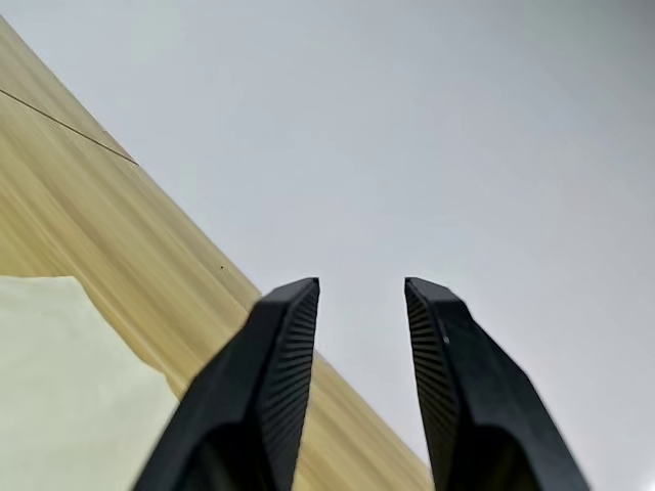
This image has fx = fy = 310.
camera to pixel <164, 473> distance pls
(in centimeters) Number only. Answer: 4.9
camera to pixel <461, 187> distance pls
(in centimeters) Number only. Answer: 61.7
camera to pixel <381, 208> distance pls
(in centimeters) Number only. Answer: 63.0
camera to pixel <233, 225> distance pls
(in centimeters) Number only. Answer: 64.9
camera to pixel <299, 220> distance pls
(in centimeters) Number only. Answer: 64.0
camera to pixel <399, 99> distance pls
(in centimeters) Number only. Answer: 63.2
